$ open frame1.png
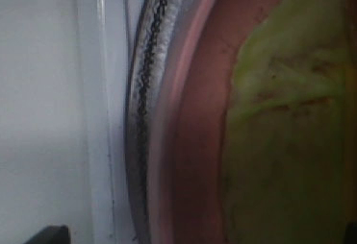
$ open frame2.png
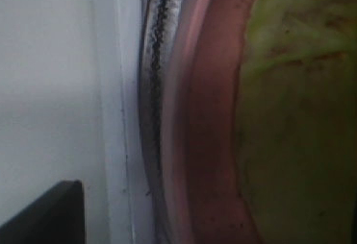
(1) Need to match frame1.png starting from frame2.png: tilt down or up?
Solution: up
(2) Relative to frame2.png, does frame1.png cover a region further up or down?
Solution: up
